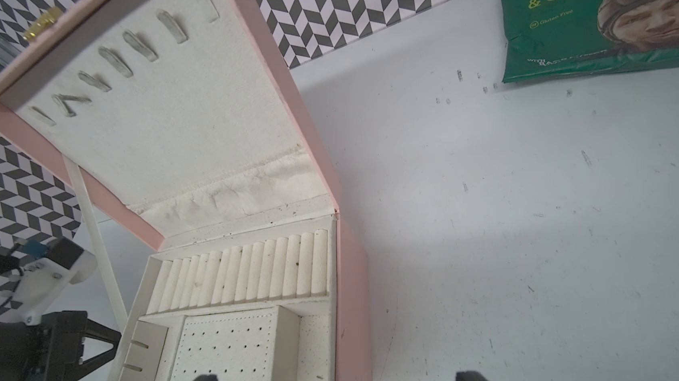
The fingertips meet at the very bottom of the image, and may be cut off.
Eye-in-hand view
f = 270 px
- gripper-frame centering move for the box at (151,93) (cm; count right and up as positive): -13, +8
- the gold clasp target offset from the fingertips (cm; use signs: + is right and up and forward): -15, +12, +12
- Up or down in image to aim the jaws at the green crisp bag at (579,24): up
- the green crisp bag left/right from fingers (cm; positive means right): +26
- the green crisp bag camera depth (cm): 27
